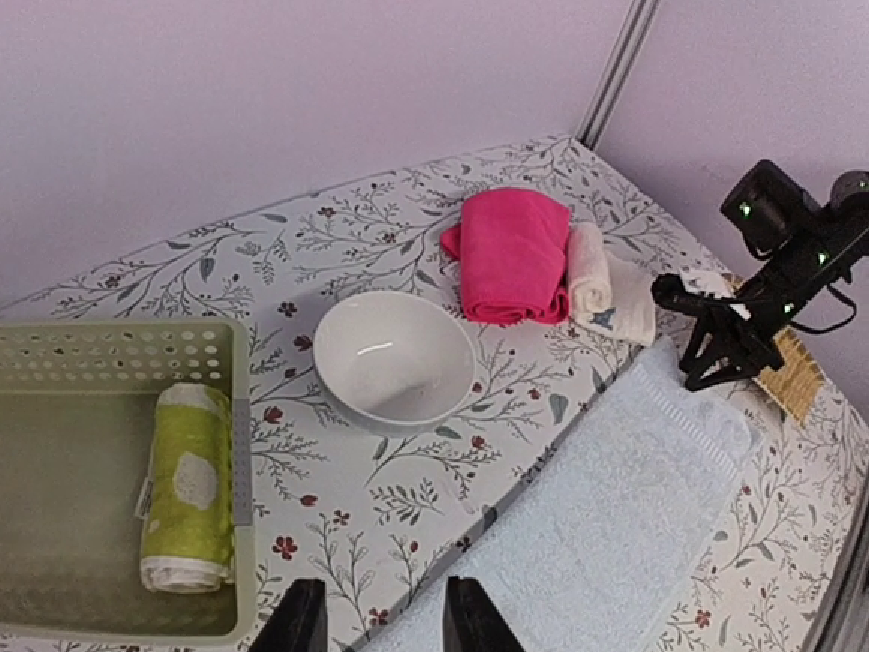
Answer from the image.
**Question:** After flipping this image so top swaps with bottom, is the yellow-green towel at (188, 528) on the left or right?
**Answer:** Left

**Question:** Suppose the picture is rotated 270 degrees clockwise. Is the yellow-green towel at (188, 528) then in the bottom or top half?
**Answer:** Bottom

